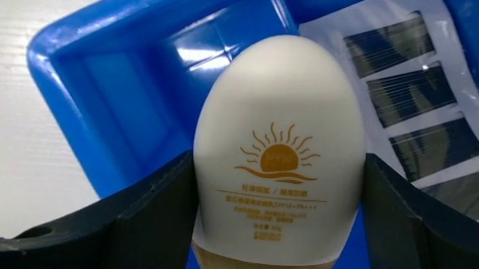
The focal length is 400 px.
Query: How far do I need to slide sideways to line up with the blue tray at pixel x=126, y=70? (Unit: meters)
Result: Left by 0.074 m
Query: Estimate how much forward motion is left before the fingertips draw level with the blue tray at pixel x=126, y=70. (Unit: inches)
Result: Around 2.0 in
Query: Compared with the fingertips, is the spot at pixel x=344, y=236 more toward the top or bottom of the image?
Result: Bottom
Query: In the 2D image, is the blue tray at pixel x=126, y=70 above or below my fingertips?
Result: Above
